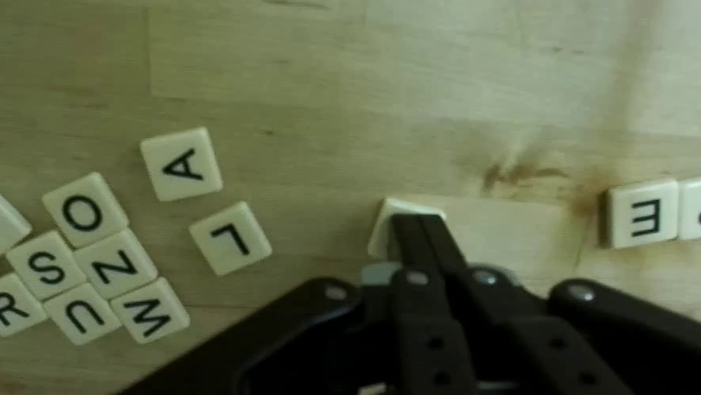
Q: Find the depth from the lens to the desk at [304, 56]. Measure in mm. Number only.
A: 153
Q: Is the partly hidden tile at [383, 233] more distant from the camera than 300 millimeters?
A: no
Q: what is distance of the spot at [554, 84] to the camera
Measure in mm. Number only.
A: 161
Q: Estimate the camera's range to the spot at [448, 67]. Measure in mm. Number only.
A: 157
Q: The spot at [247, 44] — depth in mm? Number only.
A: 151
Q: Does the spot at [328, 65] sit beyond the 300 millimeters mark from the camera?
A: no
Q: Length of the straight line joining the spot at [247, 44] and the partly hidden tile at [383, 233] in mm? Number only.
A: 68
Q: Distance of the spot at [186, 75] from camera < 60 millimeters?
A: no
